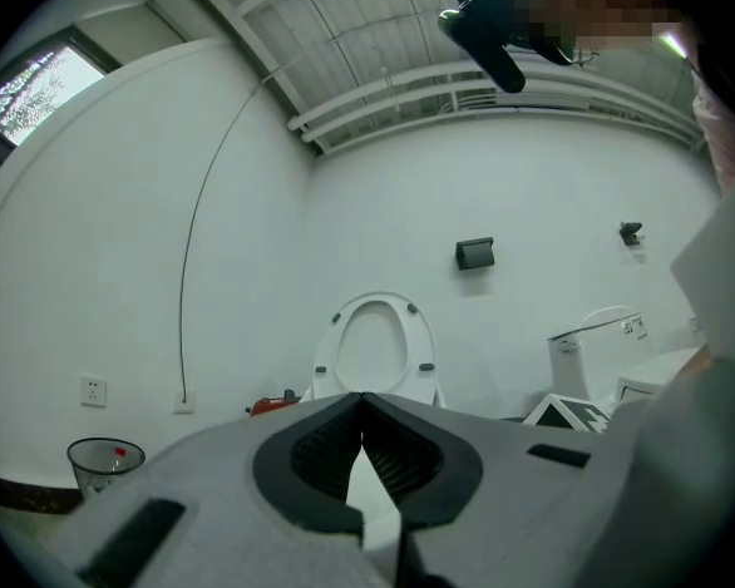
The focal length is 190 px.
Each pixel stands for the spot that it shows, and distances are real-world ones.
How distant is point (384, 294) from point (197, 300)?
0.755 m

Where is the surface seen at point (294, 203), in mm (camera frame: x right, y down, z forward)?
(-587, -737, 1389)

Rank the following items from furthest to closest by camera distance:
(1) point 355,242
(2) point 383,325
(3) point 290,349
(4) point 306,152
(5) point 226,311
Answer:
(4) point 306,152 > (1) point 355,242 > (3) point 290,349 > (5) point 226,311 > (2) point 383,325

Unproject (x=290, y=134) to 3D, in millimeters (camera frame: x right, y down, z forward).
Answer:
(-718, -1538, 1423)

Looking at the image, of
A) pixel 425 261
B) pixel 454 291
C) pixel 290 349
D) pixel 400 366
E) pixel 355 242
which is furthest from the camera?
pixel 355 242

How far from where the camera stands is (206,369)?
1.920 ft

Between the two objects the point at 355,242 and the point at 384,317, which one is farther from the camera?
the point at 355,242

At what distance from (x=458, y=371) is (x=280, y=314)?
1007 mm

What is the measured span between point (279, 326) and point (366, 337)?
669mm

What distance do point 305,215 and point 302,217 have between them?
36mm

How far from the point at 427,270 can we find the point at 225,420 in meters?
1.201

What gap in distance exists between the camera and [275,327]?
3.308 ft

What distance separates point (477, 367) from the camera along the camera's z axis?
28.79 inches

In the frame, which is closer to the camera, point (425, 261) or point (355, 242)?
point (425, 261)

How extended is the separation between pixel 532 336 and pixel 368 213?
46.59 inches

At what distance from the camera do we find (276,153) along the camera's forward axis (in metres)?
1.224

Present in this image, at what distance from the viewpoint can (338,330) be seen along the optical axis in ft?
2.077

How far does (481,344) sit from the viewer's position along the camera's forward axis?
30.00 inches

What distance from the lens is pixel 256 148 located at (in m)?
1.012

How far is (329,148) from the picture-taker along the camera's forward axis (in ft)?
5.542

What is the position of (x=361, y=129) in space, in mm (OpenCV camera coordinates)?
(-45, -1864, 1760)

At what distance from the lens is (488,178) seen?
102.5 cm

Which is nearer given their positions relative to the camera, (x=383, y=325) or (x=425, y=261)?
(x=383, y=325)
